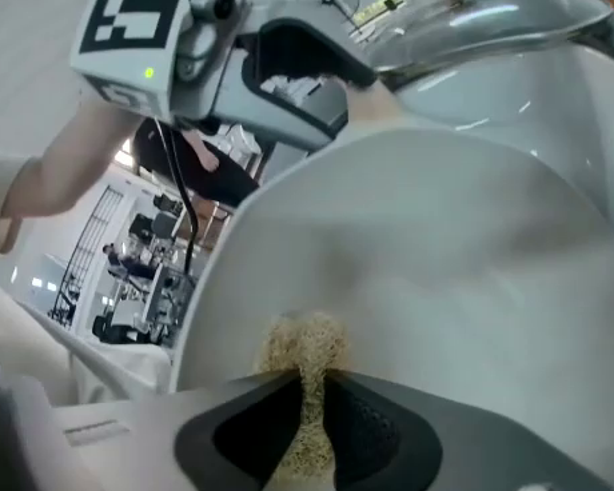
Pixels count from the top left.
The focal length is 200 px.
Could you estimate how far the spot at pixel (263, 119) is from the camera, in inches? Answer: 5.1
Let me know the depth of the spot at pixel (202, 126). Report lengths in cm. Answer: 13.0
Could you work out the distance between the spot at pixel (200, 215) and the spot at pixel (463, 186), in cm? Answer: 346.7
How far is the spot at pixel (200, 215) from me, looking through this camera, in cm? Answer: 305.5
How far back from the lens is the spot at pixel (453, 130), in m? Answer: 0.124
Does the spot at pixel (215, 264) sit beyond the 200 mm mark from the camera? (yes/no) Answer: no
